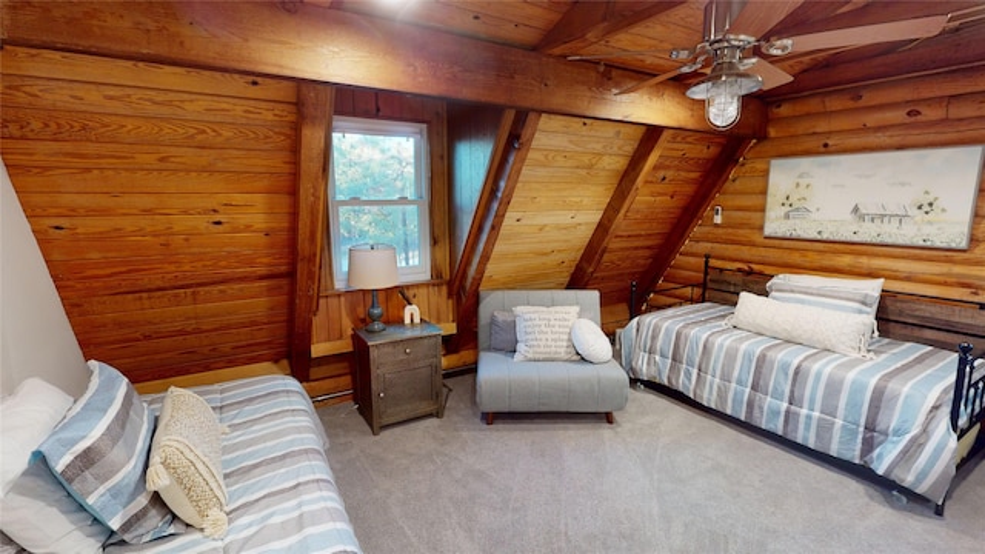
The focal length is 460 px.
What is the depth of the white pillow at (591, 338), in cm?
300.4
